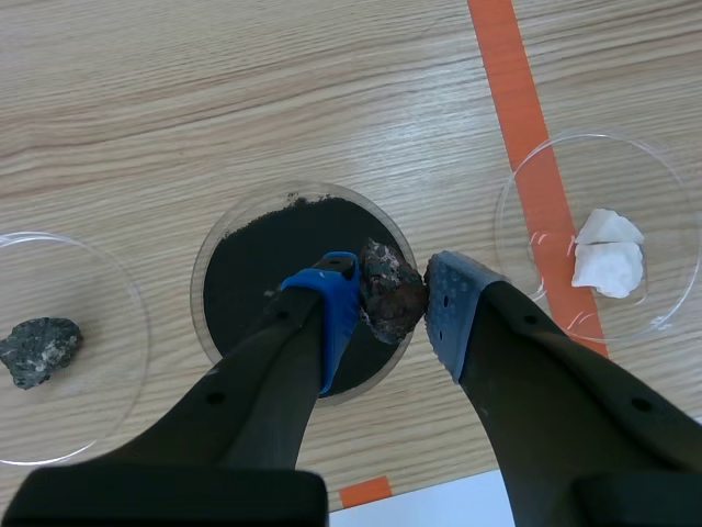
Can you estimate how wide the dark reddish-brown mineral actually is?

About 0.9 in

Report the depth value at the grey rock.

About 6.4 in

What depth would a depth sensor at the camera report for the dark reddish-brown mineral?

About 5.5 in

